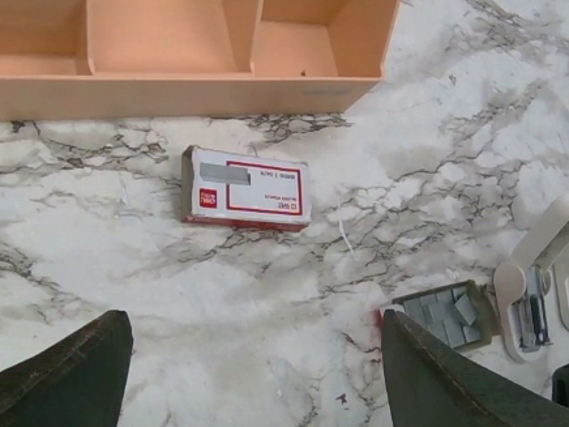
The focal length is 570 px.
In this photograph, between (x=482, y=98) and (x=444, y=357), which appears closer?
(x=444, y=357)

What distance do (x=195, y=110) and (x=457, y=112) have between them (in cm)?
19.8

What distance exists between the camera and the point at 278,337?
302mm

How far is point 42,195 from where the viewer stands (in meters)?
0.272

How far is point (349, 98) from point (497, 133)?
0.143 meters

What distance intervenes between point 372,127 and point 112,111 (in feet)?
0.541

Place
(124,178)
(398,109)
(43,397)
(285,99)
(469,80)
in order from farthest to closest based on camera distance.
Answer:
(469,80) → (398,109) → (285,99) → (124,178) → (43,397)

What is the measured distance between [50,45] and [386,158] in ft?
0.679

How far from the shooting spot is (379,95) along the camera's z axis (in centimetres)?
38.1

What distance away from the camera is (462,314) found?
344 millimetres

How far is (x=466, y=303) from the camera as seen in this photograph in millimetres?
349

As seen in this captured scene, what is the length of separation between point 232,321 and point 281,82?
0.128 meters

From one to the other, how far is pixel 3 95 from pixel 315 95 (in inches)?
6.36

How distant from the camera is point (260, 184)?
0.306 metres

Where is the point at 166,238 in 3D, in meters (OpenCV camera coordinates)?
(-0.061, 0.013, 0.292)

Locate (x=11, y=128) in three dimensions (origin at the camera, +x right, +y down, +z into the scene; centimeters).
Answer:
(-13.2, -4.1, 27.5)

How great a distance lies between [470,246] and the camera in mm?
379

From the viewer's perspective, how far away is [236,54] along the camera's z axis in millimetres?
306

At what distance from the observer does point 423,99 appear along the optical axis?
15.68 inches

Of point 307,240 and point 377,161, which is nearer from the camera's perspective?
point 307,240

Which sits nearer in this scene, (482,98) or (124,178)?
(124,178)

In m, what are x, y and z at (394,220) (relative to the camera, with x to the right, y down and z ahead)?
(0.069, 0.004, 0.358)

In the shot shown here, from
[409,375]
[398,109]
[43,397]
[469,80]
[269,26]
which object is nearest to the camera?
[43,397]
